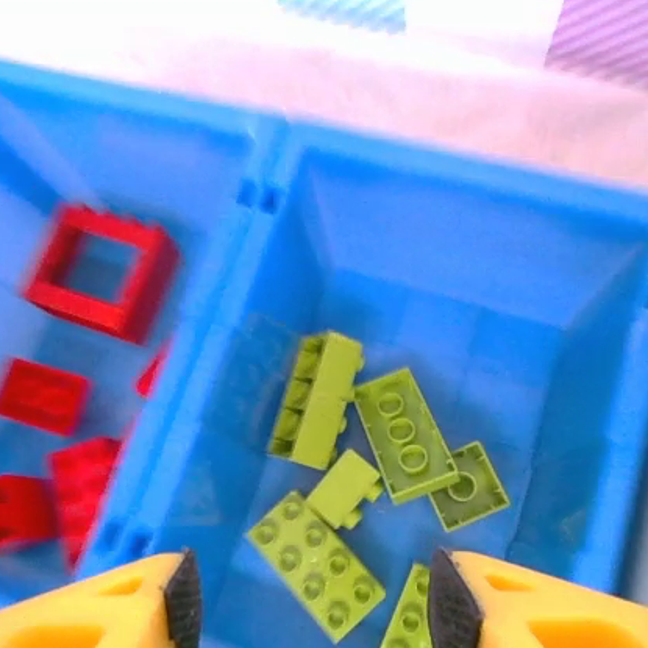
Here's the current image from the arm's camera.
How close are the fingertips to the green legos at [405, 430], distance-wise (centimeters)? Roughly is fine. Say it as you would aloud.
twenty-one centimetres

